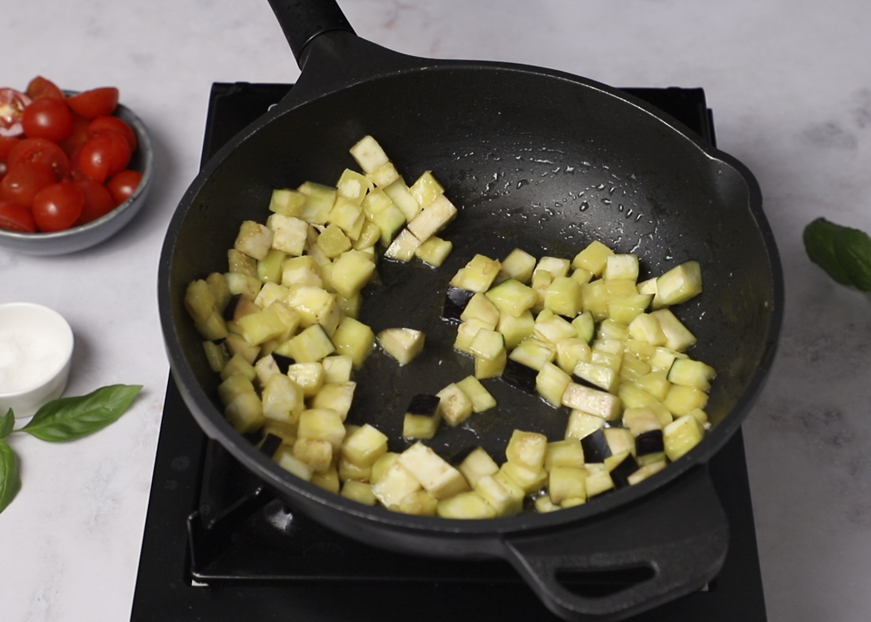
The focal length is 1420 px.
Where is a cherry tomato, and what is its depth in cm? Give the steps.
Location: (41, 156)
Endpoints: (12, 148), (69, 165)
Size in the image = √((69 − 12)² + (165 − 148)²) = 59 px
True size ≈ 2.9 cm
Depth = focal length × true size ÷ size in the image = 1420 × 2.9 ÷ 59 = 69.8 cm
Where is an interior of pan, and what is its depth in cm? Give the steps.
Location: (506, 205)
Endpoints: (184, 205), (763, 236)
Size in the image = √((763 − 184)² + (236 − 205)²) = 580 px
True size ≈ 26.3 cm
Depth = focal length × true size ÷ size in the image = 1420 × 26.3 ÷ 580 = 64.4 cm
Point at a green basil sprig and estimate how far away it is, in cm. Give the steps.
Location: (80, 413)
Endpoints: (15, 430), (141, 387)
Size in the image = √((141 − 15)² + (430 − 387)²) = 133 px
True size ≈ 5.9 cm
Depth = focal length × true size ÷ size in the image = 1420 × 5.9 ÷ 133 = 63.0 cm
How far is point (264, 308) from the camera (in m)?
0.62
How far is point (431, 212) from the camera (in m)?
0.65
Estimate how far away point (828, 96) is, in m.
0.76
